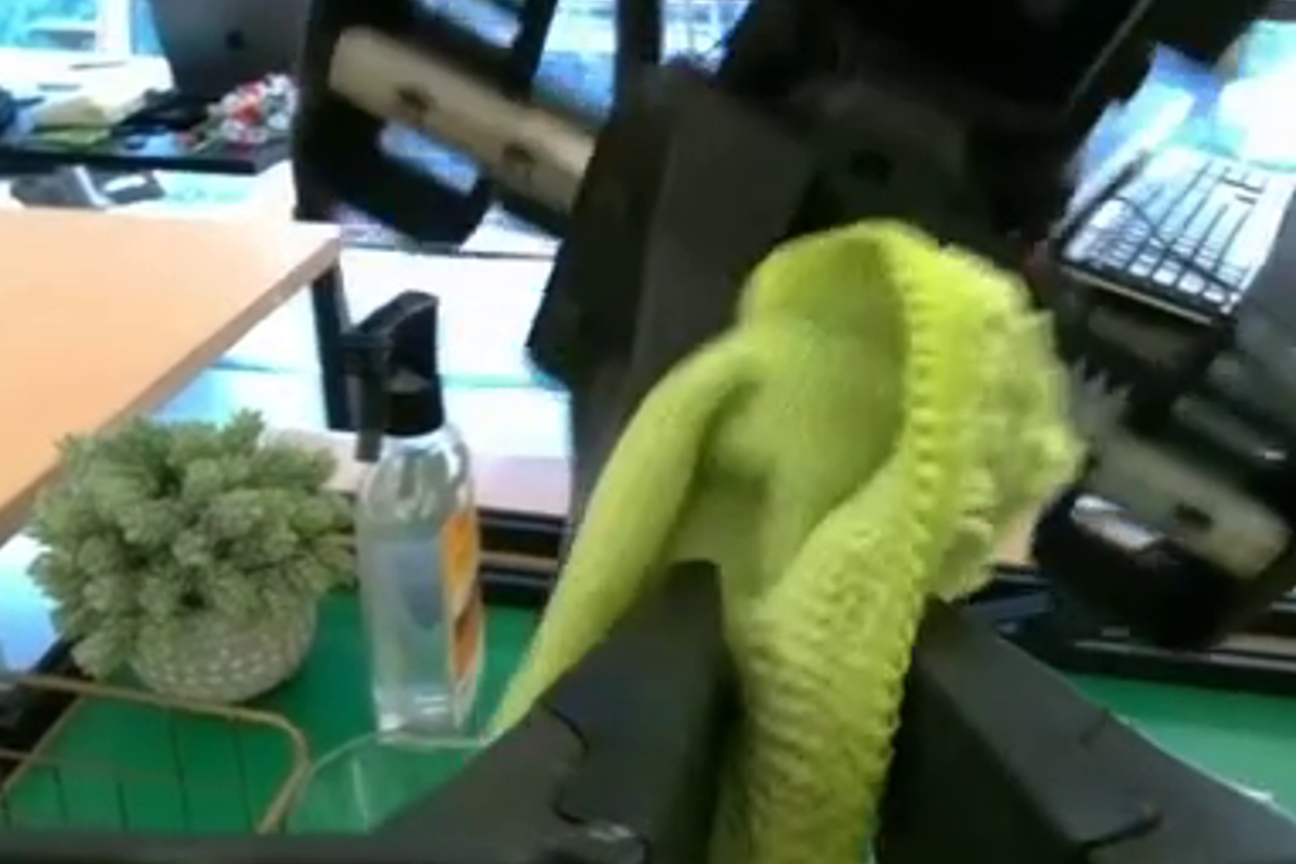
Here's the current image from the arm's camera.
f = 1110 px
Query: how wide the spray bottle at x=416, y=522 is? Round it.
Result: ~5 cm.
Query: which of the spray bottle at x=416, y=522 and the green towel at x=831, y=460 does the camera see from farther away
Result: The spray bottle.
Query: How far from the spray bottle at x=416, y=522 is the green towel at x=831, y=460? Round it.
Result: ~40 cm.
